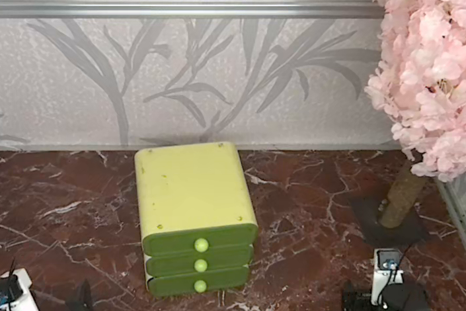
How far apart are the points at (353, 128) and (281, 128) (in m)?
0.18
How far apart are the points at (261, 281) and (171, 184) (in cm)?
29.9
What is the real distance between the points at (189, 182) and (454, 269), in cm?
60.3
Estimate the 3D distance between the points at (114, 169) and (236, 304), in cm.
45.2
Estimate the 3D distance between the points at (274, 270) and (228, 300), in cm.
12.3
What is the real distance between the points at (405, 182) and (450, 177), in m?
0.10
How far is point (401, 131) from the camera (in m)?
0.73
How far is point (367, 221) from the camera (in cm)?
108.8
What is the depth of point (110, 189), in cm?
115.9
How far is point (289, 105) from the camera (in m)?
1.18
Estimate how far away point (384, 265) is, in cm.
77.9
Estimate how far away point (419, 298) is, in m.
0.69
